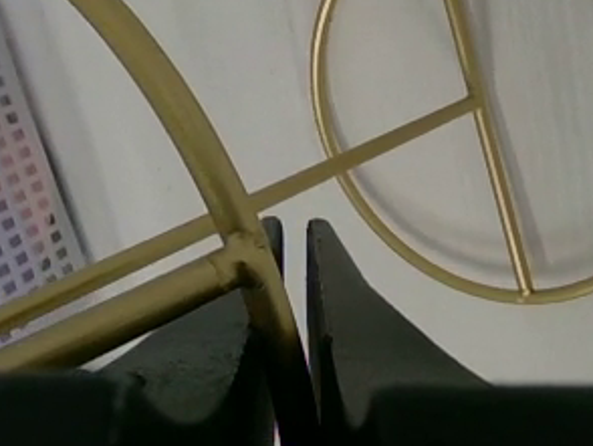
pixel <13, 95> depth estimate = 43.7 cm.
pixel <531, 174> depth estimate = 27.4 cm.
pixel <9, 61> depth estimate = 43.8 cm.
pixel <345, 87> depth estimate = 31.0 cm.
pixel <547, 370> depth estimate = 30.7 cm.
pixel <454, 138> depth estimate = 28.8 cm.
